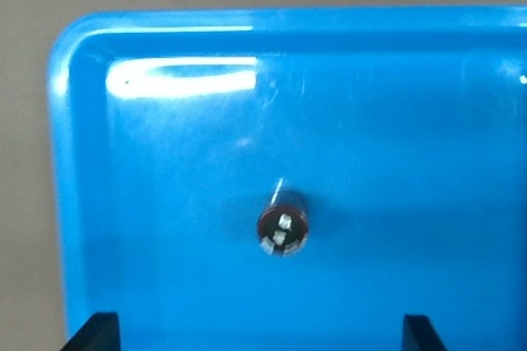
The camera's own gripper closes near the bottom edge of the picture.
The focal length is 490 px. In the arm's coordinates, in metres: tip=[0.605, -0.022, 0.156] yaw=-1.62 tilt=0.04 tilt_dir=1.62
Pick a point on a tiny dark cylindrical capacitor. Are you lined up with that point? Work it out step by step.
Tiny dark cylindrical capacitor: pixel (283, 227)
Going straight down, the gripper lands at: (281, 248)
Error right in the picture ≈ 0.000 m
Error up in the picture ≈ 0.012 m
Picture right, in the arm's axes = (cos(yaw), sin(yaw)) = (cos(-1.62), sin(-1.62)) = (-0.049, -0.999)
Picture up, in the arm's axes = (-sin(yaw), cos(yaw)) = (0.999, -0.049)
Move = error right * picture right + error up * picture up = 0.000 * (-0.049, -0.999) + 0.012 * (0.999, -0.049) = (0.012, -0.001) m
Target = tip + move = (0.605, -0.022) + (0.012, -0.001) = (0.617, -0.023) m
Length of the move = sqrt(0.012^2 + (-0.001)^2) = 0.012 m
Lined up (within 0.02 m)? 0.012 < 0.02, so yes
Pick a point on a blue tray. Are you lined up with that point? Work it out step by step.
Blue tray: pixel (436, 134)
Going straight down, the gripper lands at: (281, 248)
Error right in the picture ≈ 0.099 m
Error up in the picture ≈ 0.062 m
Picture right, in the arm's axes = (cos(yaw), sin(yaw)) = (cos(-1.62), sin(-1.62)) = (-0.049, -0.999)
Picture up, in the arm's axes = (-sin(yaw), cos(yaw)) = (0.999, -0.049)
Move = error right * picture right + error up * picture up = 0.099 * (-0.049, -0.999) + 0.062 * (0.999, -0.049) = (0.057, -0.102) m
Target = tip + move = (0.605, -0.022) + (0.057, -0.102) = (0.662, -0.124) m
Length of the move = sqrt(0.057^2 + (-0.102)^2) = 0.117 m
Lined up (within 0.02 m)? 0.117 >= 0.02, so no
